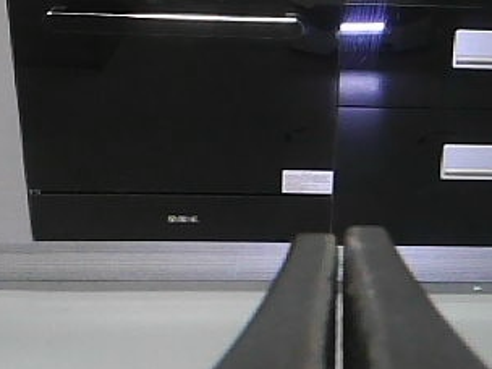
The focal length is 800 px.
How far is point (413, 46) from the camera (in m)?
1.50
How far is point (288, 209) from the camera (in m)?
1.60
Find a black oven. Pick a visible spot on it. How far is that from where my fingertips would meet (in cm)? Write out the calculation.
Where the fingertips would meet: pixel (335, 284), depth ≈ 12.0 cm
Black oven: pixel (178, 59), depth ≈ 145.2 cm
Forward = object depth - fingertip depth = 145.2 - 12.0 = 133.2 cm
Right of the fingertips ≈ -28.0 cm
Down from the fingertips ≈ -7.4 cm
Straight-line distance = sqrt(forward^2 + right^2 + down^2) = sqrt(133.2^2 + (-28.0)^2 + (-7.4)^2) = 136.3 cm
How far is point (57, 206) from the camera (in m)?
1.56
